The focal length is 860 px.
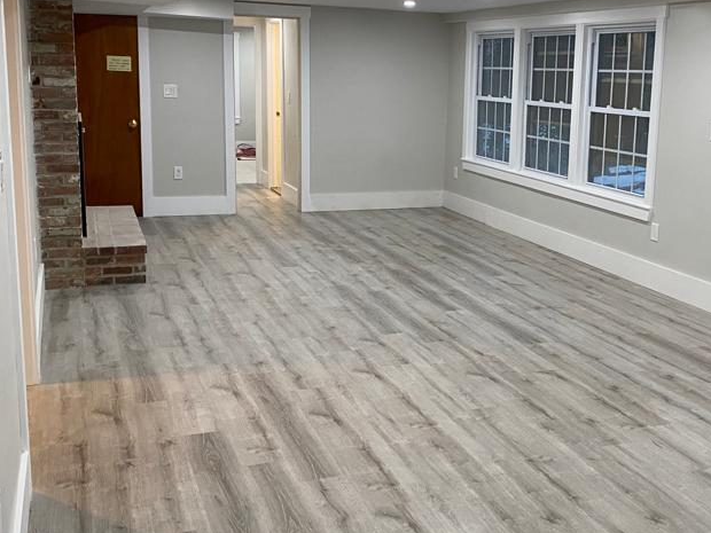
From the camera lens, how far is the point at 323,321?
5.43 metres

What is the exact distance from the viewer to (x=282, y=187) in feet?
34.2

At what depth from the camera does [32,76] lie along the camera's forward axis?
5.39 metres

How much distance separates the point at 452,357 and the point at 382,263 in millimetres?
2350

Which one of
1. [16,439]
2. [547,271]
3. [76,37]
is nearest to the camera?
[16,439]

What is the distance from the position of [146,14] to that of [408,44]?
2.75 m

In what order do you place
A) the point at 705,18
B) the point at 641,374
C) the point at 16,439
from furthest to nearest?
the point at 705,18 > the point at 641,374 > the point at 16,439

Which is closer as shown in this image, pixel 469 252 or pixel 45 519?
pixel 45 519

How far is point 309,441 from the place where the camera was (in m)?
3.72

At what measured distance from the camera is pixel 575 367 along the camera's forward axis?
4620 mm

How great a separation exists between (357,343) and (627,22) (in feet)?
11.5

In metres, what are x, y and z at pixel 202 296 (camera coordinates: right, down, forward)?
(-1.03, 0.20, 5.96)

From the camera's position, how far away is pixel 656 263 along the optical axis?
630 centimetres

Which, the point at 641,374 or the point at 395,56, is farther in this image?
the point at 395,56

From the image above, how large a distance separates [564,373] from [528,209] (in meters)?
3.76

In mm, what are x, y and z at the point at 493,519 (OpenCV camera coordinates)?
(498, 909, 3086)

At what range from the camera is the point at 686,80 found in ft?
19.4

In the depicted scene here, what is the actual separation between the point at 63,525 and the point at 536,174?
231 inches

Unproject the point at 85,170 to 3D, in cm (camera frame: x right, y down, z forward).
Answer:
(-261, -95, 864)

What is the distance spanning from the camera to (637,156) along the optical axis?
661cm

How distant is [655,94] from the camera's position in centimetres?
623

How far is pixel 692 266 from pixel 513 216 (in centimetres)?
260

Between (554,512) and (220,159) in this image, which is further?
(220,159)
